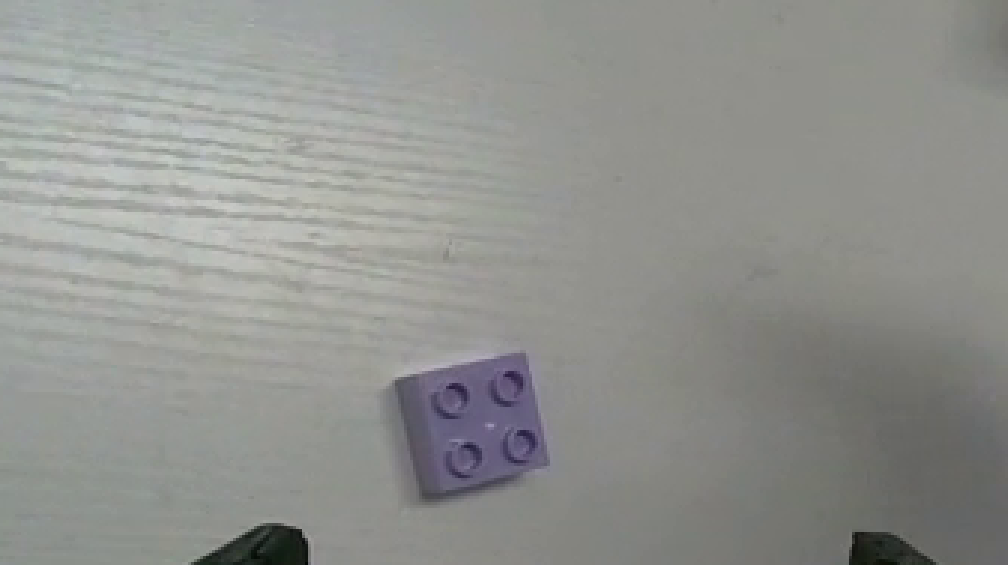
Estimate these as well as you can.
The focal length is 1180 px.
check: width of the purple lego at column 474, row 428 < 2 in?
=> Yes
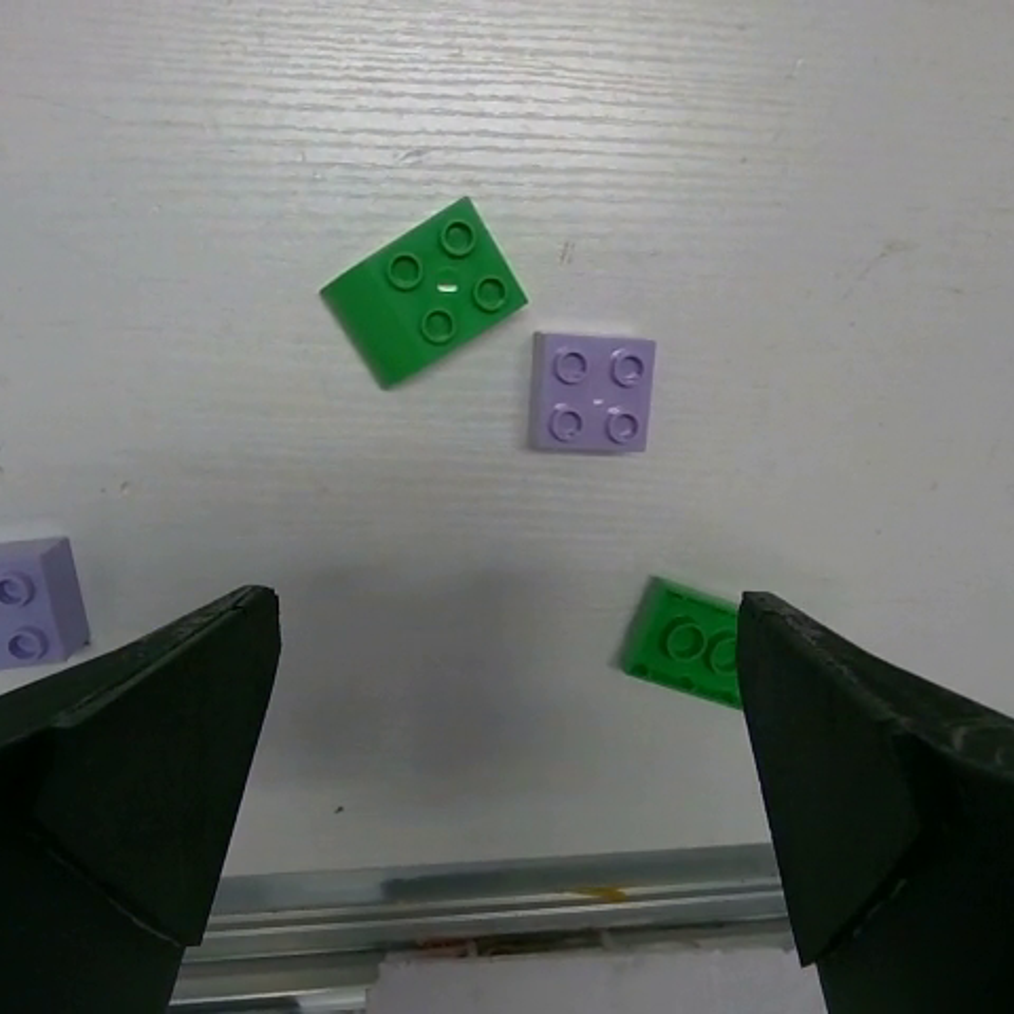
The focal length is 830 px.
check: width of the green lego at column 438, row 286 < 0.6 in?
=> No
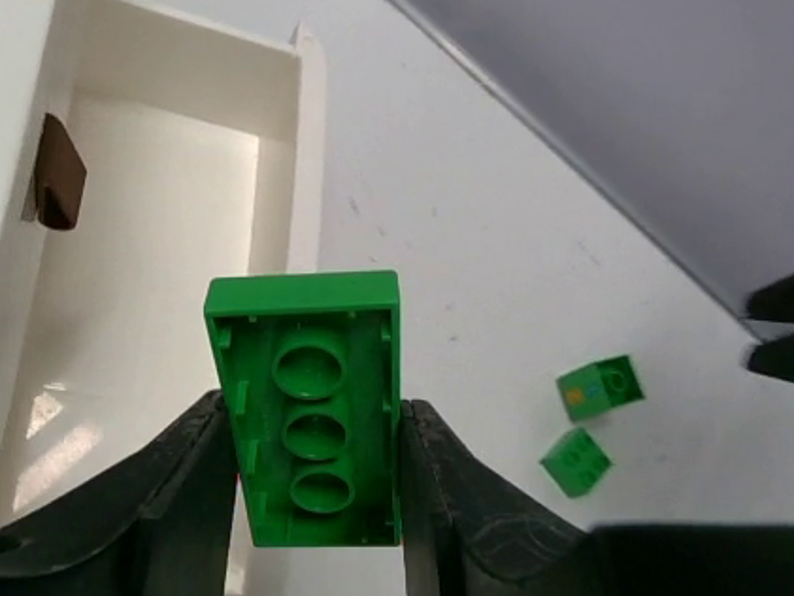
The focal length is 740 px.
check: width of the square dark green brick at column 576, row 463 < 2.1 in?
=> Yes
